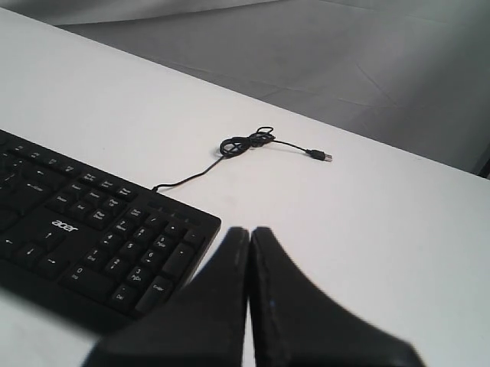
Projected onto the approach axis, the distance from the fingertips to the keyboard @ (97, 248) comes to 6.4in.
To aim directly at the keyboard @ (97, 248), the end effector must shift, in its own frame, down.
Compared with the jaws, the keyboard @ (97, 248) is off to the left.
